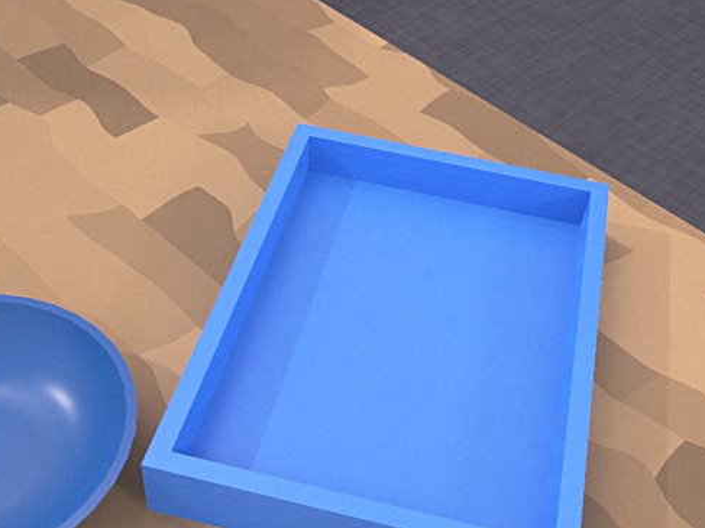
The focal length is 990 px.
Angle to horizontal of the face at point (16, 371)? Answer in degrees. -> 34
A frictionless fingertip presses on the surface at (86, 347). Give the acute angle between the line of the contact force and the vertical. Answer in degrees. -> 59
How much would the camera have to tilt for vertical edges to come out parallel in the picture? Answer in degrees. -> 45
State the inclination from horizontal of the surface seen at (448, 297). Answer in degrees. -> 0
